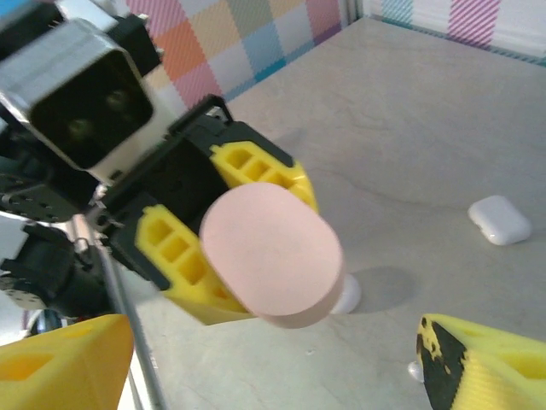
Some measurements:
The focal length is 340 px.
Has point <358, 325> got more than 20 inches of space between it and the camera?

no

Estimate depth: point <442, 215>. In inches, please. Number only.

16.2

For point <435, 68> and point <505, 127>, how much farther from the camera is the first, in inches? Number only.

4.7

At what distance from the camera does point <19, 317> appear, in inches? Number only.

20.6

